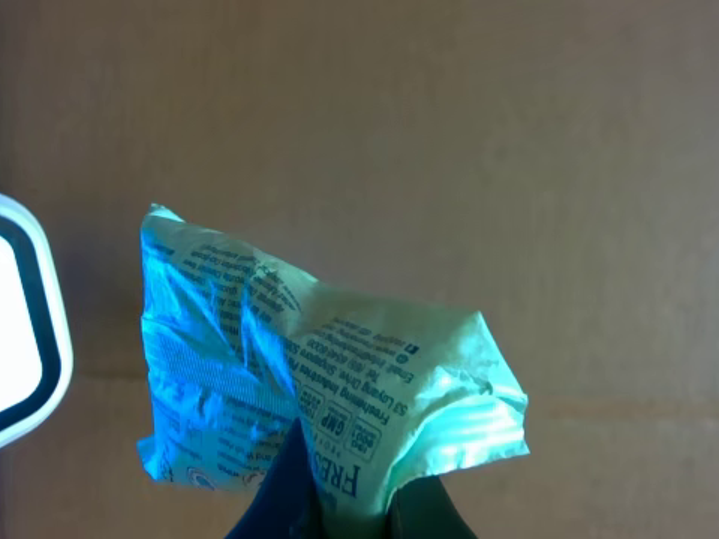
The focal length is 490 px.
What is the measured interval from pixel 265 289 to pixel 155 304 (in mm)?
34

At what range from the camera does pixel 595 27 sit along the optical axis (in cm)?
22.3

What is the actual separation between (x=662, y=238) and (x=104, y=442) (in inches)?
12.01

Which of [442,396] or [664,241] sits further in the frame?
[664,241]

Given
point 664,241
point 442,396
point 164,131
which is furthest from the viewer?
point 164,131

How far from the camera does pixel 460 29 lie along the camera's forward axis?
23.1 centimetres

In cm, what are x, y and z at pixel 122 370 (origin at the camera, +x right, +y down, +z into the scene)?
(-12.7, 5.4, 26.1)

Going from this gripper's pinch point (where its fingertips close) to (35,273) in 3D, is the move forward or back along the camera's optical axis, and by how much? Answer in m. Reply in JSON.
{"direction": "forward", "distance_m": 0.075}

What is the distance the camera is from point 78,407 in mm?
267

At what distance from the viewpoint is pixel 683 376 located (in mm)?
226

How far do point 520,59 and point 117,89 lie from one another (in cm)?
20.5

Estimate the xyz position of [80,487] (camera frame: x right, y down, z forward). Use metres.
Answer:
(-0.155, 0.121, 0.271)

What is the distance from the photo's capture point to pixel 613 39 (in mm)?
222

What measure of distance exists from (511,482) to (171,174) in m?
0.233

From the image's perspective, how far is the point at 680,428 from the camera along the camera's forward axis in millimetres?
227

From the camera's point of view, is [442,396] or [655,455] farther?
[655,455]

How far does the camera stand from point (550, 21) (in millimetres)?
225

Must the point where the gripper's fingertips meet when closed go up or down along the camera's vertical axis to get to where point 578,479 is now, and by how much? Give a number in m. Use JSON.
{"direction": "down", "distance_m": 0.069}

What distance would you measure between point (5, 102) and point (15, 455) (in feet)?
0.623

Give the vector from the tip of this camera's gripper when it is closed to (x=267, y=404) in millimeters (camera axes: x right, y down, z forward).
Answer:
(-20, -7, 2)

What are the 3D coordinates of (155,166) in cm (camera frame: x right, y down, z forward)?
(-10.6, -5.3, 25.4)

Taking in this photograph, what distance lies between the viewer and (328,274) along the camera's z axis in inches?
9.63

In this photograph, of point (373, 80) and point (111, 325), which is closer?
point (373, 80)

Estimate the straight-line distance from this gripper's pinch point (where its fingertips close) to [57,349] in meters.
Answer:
0.140

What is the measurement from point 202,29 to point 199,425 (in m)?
0.215

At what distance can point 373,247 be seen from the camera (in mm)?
242

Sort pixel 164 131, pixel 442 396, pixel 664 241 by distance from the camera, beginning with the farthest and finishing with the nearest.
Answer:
pixel 164 131, pixel 664 241, pixel 442 396
